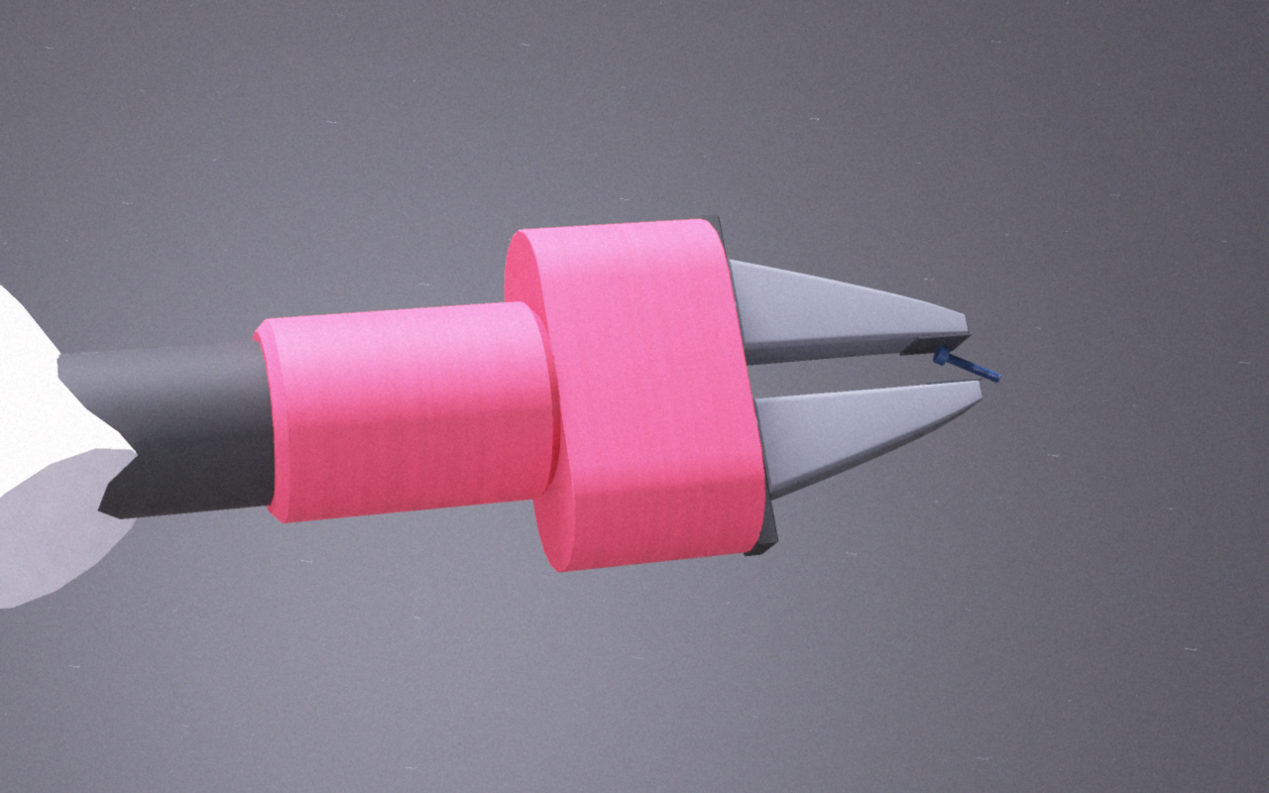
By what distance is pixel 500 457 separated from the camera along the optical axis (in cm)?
56.1

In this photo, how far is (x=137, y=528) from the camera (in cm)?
154.2

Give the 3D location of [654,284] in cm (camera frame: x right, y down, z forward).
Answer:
(0.6, -3.0, 58.2)

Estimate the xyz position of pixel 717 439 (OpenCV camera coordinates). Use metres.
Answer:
(0.022, 0.012, 0.572)

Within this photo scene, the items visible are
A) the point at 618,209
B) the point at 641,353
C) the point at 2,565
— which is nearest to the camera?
the point at 2,565

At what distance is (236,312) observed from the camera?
1635 millimetres

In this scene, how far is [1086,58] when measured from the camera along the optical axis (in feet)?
5.828

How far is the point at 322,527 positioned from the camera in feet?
5.070

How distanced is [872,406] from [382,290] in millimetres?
1080

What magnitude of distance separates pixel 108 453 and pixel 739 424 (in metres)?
0.165

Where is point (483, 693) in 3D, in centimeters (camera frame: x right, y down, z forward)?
(-10.5, 20.7, 148.4)

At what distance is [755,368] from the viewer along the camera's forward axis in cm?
162.0

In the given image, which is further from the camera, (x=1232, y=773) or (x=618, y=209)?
(x=618, y=209)

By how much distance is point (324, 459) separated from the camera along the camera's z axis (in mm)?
546

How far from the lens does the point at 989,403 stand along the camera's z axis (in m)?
1.609

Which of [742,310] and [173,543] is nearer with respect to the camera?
[742,310]

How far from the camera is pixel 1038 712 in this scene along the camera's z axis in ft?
4.876

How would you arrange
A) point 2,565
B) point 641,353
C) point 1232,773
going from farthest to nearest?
1. point 1232,773
2. point 641,353
3. point 2,565

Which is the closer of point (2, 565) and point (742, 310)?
point (2, 565)

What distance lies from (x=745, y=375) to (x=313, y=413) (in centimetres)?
11.8

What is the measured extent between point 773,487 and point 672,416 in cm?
3.8

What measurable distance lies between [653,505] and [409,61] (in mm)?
1247

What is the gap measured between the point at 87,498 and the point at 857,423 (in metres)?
0.211
